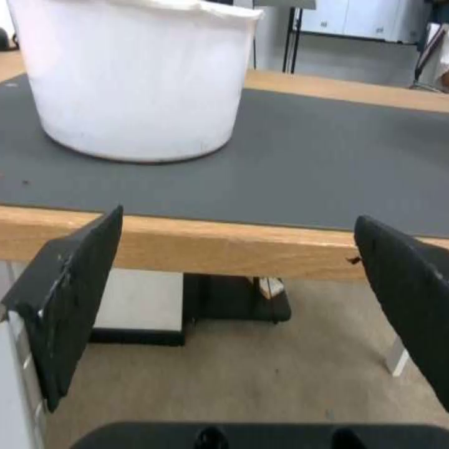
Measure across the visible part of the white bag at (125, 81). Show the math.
Real span: about 17.7 cm
Edge pixels: (30, 81), (243, 81)
Span in pixels = 243 - 30 = 213 px
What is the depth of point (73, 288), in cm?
9.1
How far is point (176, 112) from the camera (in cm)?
23.9
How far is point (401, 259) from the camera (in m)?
0.098
